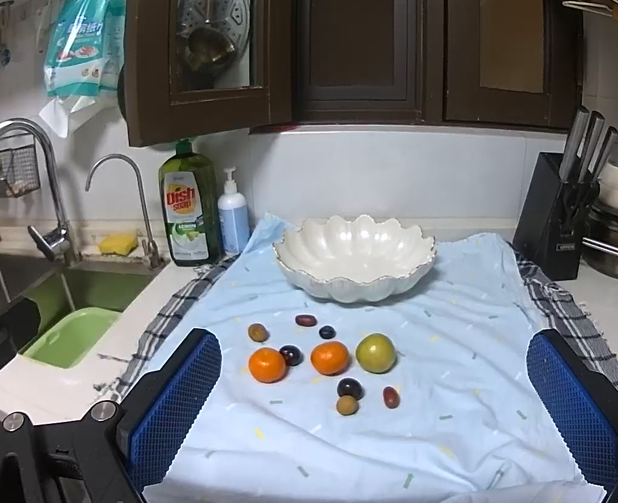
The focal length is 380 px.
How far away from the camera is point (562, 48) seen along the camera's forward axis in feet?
2.055

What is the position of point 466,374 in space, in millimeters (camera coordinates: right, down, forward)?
(190, 157, 420)

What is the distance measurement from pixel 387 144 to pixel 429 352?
1.423 ft

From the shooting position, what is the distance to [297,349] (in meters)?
0.475

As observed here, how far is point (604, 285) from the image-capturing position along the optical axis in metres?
0.553

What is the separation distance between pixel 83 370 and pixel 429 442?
463 millimetres

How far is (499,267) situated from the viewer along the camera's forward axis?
2.129 feet

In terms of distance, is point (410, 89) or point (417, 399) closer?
point (417, 399)

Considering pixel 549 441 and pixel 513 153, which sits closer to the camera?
pixel 549 441

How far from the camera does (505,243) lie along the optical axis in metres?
0.688

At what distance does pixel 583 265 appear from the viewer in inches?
24.97

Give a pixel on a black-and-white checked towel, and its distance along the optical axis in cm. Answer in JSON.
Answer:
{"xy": [168, 324], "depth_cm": 56.5}

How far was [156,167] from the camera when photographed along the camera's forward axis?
80.4cm

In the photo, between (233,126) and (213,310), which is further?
(233,126)

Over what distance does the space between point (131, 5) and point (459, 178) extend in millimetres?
709

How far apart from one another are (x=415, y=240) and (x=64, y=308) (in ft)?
2.880

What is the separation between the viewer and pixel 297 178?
777 mm

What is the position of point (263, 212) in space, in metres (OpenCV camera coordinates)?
(-0.102, -0.083, 0.820)
